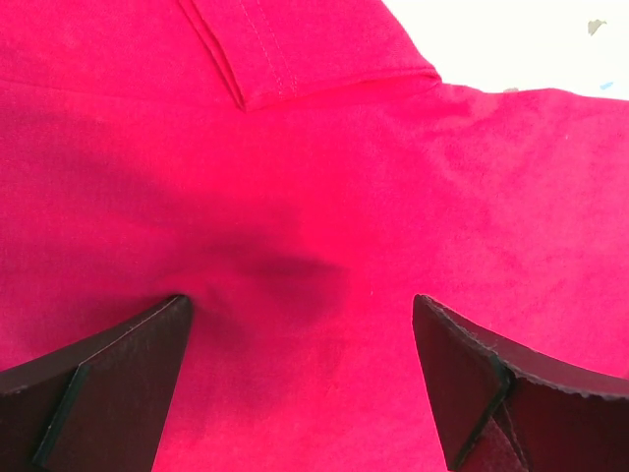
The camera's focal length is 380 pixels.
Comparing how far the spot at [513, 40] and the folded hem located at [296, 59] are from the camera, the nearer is the folded hem located at [296, 59].
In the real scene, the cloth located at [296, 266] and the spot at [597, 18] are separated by 21.4 centimeters, point to point.
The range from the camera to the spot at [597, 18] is 20.8 centimeters.
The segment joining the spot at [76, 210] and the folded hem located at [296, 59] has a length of 9.6 centimeters.
